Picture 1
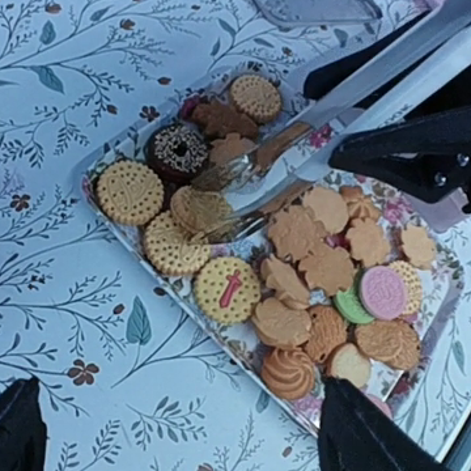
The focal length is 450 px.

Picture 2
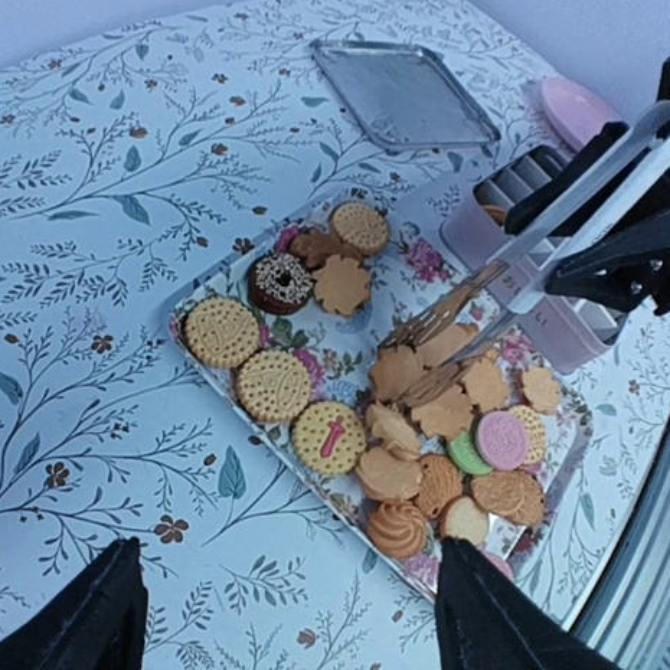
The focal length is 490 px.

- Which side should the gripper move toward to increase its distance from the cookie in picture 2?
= right
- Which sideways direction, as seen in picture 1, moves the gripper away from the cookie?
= right
